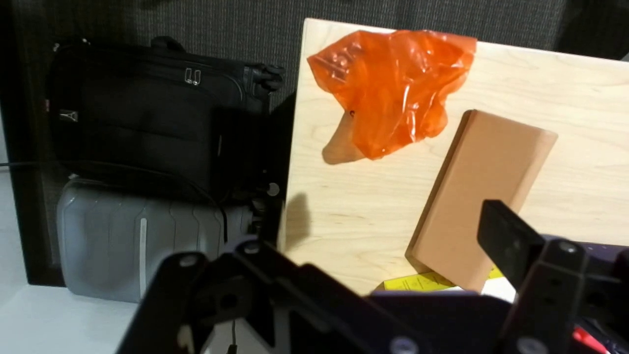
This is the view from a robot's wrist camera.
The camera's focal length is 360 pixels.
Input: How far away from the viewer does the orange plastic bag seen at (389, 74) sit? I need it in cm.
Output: 30.4 cm
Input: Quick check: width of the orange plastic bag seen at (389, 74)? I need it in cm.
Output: 12.0 cm
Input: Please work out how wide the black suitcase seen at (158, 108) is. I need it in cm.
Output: 50.1 cm
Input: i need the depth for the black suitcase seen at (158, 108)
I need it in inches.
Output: 32.8 in
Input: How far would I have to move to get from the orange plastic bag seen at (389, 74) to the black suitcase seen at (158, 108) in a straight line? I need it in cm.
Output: 68.3 cm
